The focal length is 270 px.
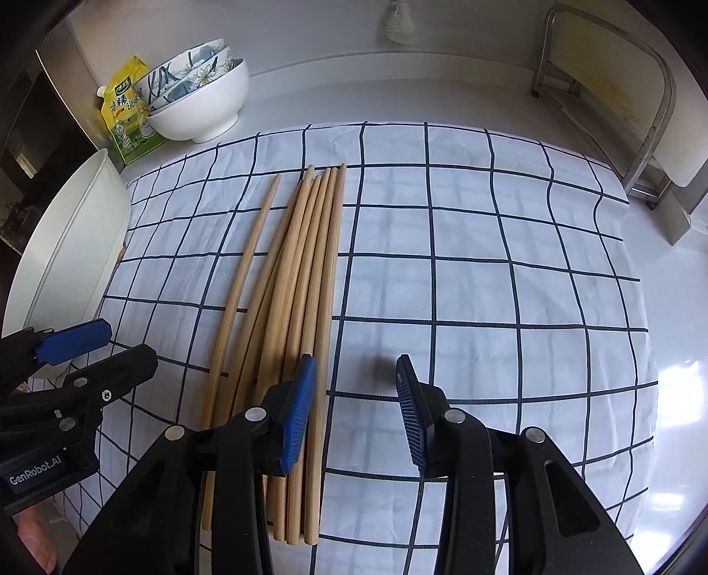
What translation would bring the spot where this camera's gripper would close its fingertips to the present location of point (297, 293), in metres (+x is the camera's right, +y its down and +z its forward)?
(-0.033, -0.041, 0.015)

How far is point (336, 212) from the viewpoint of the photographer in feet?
0.545

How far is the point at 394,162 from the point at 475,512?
200mm

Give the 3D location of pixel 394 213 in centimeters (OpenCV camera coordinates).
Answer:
(2.5, -5.6, 16.7)

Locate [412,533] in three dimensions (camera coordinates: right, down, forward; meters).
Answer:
(0.027, 0.111, 0.094)

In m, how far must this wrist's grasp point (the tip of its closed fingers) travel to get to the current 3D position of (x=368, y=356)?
0.011

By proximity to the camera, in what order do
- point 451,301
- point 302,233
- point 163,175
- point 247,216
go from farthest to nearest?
point 163,175, point 247,216, point 302,233, point 451,301

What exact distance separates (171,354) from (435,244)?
180 mm

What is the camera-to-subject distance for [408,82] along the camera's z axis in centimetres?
26.1

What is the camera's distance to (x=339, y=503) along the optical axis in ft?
0.343

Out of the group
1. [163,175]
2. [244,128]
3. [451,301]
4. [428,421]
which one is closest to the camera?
[428,421]

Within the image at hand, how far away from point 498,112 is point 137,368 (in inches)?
15.03

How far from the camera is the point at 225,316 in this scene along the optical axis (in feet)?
0.482

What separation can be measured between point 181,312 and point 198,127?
21.6 cm

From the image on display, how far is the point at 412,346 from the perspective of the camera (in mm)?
132

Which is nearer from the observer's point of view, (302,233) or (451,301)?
(451,301)

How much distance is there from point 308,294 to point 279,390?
0.063m

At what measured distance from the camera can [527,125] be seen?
207 millimetres

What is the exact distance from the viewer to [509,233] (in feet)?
0.495

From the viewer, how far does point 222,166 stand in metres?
0.204

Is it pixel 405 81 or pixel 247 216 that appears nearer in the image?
pixel 247 216

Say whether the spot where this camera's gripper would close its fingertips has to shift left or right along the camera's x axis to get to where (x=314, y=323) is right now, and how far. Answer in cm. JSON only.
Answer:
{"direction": "left", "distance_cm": 2.2}

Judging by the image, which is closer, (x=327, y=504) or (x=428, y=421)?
(x=428, y=421)

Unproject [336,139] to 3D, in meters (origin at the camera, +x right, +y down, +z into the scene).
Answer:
(-0.015, -0.122, 0.179)

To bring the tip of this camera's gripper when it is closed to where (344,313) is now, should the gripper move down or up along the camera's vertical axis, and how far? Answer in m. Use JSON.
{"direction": "up", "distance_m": 0.030}

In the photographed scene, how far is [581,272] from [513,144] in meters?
0.103

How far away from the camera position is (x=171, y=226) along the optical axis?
194mm
